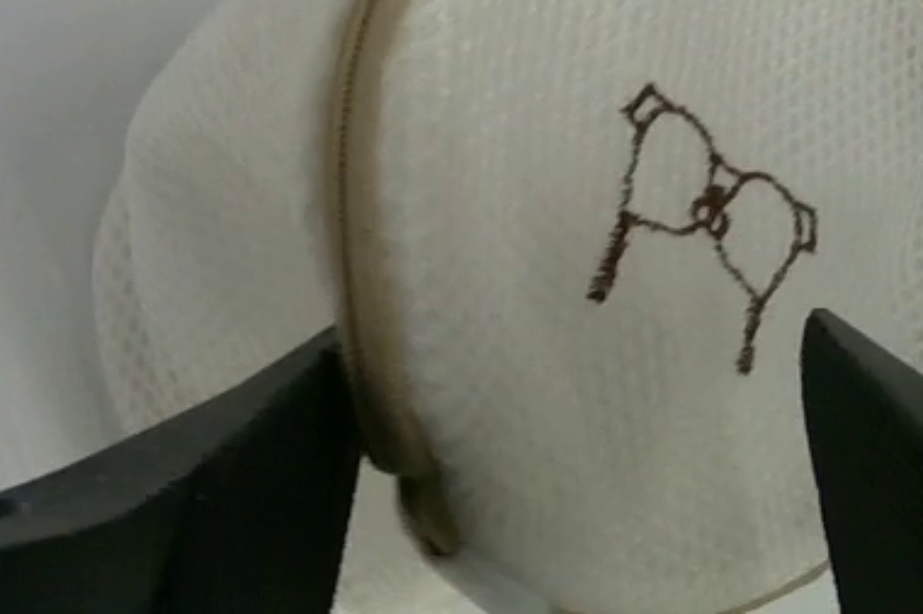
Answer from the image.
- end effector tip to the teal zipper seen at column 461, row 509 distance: no teal zipper in this image
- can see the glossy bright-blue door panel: no
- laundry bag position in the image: column 601, row 42
